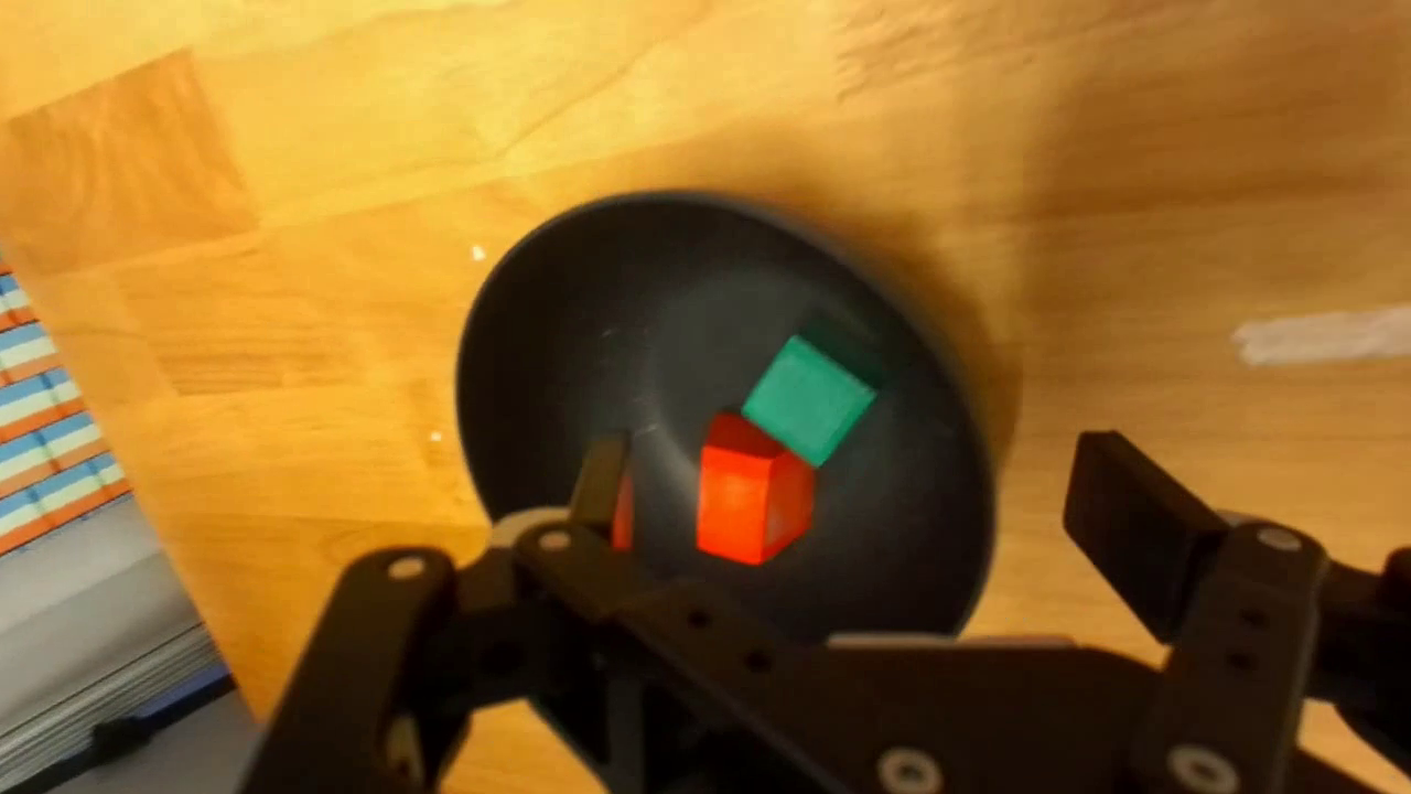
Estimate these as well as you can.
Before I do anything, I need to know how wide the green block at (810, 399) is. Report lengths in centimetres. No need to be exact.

3 centimetres

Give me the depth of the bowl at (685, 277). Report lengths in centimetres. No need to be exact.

27 centimetres

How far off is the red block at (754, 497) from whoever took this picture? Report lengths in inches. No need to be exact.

10 inches

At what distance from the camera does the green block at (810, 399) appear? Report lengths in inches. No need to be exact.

10 inches

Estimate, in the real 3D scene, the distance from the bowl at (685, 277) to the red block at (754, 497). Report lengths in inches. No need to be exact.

3 inches

